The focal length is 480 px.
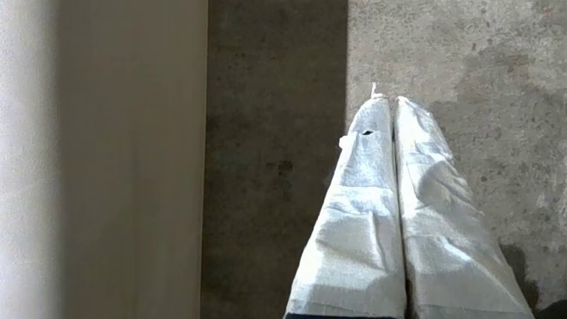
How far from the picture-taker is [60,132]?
17.6 cm

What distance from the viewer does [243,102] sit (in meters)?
0.585

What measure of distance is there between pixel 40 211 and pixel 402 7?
491mm

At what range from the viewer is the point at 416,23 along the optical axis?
21.99 inches

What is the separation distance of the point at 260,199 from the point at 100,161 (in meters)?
0.391

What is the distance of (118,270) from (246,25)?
417 millimetres

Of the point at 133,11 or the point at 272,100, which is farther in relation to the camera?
the point at 272,100

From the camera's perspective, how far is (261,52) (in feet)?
1.902

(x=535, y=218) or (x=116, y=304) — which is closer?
(x=116, y=304)

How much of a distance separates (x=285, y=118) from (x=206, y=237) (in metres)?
0.171

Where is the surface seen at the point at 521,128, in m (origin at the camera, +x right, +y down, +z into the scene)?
(0.290, -0.037, 0.550)

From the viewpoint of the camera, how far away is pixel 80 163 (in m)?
0.187

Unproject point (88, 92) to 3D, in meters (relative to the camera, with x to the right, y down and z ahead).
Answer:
(-0.073, -0.025, 0.190)

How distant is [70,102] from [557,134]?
0.549m

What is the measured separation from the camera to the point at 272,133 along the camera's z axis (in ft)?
1.912

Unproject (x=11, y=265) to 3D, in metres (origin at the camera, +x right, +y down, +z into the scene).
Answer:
(-0.088, 0.034, 0.170)

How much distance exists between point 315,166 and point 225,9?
0.714ft

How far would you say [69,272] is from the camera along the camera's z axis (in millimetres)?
184

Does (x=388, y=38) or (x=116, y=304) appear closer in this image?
(x=116, y=304)

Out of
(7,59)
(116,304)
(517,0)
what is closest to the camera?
(7,59)

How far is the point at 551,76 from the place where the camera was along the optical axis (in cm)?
54.3

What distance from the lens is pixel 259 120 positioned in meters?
0.584

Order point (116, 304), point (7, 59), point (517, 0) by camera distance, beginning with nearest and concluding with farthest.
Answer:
point (7, 59) → point (116, 304) → point (517, 0)
